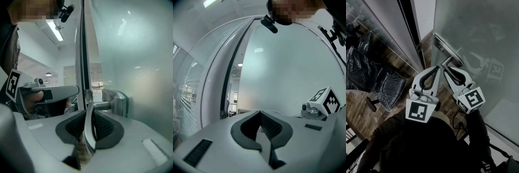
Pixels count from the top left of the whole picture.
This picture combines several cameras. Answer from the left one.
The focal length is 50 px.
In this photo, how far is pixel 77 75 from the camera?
24.4 centimetres

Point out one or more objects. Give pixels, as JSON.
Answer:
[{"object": "lever", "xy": [88, 135]}, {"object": "backplate", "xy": [118, 101]}]

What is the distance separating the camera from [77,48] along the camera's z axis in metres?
0.24

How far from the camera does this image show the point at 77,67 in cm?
24.1

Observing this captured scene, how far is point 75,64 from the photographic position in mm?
241

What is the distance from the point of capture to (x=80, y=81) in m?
0.25
